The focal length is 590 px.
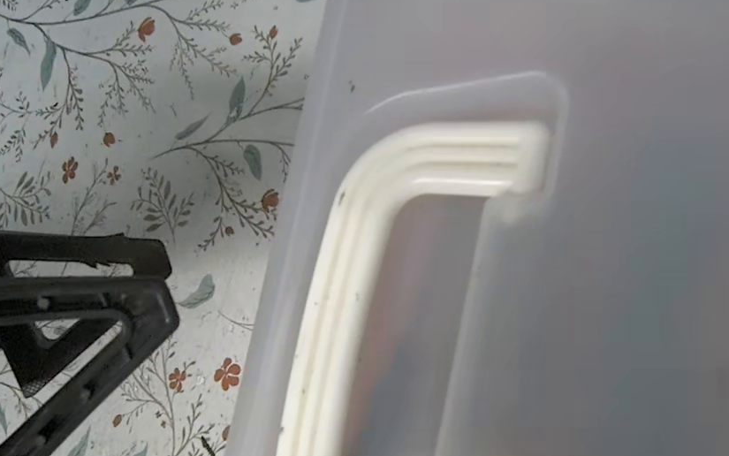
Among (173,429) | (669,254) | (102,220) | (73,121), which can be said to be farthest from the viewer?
(73,121)

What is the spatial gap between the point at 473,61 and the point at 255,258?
0.202 m

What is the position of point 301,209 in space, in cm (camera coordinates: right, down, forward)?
(-1.9, -0.4, 17.2)

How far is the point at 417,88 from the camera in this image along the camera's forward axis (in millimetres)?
163

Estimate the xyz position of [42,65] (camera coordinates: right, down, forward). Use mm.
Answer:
(-243, -112, 456)

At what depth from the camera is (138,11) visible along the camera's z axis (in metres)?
0.422

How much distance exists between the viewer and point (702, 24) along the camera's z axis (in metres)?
0.137

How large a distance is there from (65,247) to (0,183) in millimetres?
272

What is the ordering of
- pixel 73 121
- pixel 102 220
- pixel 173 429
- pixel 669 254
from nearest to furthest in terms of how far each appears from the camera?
pixel 669 254
pixel 173 429
pixel 102 220
pixel 73 121

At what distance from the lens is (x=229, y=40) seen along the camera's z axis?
0.379 metres

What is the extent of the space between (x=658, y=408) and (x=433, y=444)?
5.1 centimetres

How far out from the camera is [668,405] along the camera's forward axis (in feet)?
0.397

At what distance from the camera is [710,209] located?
0.417 feet

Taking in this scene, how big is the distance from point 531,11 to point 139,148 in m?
0.302

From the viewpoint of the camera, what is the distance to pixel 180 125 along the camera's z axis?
1.248 ft

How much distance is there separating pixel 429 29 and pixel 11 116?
0.411 meters

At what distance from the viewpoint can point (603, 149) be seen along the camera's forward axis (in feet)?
0.457

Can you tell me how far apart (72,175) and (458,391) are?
0.361 meters

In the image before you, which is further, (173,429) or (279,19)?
(279,19)

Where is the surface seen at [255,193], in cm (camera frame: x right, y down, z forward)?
(-6.3, -1.7, 34.2)

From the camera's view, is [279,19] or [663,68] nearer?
[663,68]

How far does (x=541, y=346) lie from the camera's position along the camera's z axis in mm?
134

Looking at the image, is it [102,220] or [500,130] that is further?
[102,220]
